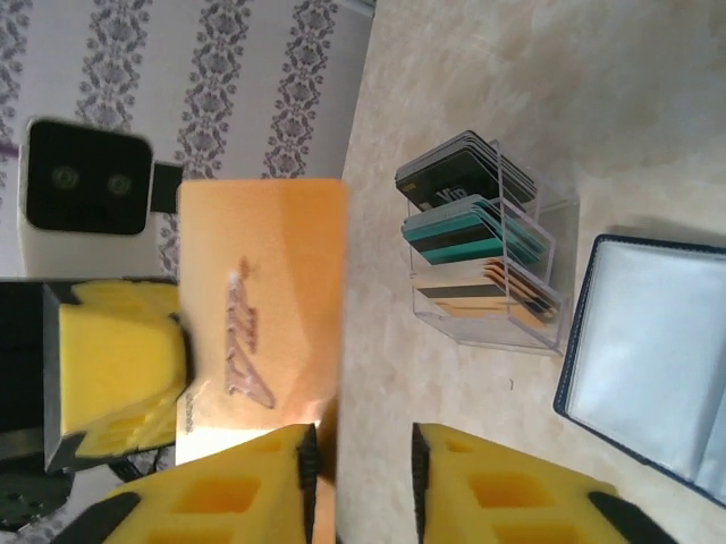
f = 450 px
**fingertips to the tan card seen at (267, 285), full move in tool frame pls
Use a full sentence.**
The hand-frame displacement from the fingertips to the tan card seen at (267, 285) is 2.2 cm to the left, 2.8 cm up and 1.9 cm forward.

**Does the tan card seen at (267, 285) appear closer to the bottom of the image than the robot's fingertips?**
No.

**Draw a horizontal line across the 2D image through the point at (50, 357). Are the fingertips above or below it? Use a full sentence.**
In the 2D image, the fingertips are below the point at (50, 357).

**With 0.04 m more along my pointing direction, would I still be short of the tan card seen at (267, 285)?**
no

